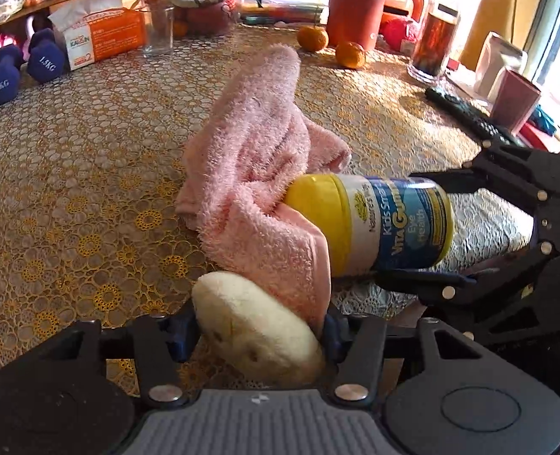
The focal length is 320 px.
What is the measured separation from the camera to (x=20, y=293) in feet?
0.518

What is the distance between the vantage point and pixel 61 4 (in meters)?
0.927

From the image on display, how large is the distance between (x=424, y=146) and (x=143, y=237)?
304 mm

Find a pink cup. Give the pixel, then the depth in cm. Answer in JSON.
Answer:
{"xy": [515, 100], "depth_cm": 35.8}

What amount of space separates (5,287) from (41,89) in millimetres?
328

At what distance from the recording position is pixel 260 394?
0.061 metres

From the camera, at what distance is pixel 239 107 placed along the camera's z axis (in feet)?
0.525

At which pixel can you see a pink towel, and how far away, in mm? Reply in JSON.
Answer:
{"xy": [258, 162], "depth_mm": 173}

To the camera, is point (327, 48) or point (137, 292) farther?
point (327, 48)

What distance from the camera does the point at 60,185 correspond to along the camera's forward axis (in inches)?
8.73

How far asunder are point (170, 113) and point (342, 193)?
22.4 cm

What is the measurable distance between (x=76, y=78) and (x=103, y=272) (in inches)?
13.32

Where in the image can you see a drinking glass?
(159, 30)

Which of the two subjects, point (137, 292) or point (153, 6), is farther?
point (153, 6)

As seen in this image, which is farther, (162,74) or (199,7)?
(199,7)

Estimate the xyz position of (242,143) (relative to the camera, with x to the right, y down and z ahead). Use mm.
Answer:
(-20, -44, 164)

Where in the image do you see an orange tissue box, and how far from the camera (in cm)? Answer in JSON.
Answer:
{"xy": [106, 34], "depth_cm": 35.9}

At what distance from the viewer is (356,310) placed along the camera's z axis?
0.636ft

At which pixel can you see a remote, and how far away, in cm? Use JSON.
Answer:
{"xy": [470, 115], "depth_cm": 38.1}

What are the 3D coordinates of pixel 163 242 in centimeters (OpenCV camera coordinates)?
(-7.8, 1.0, 20.3)

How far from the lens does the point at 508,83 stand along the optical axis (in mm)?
353

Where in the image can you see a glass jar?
[434,41]

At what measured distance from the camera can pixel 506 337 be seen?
0.358ft
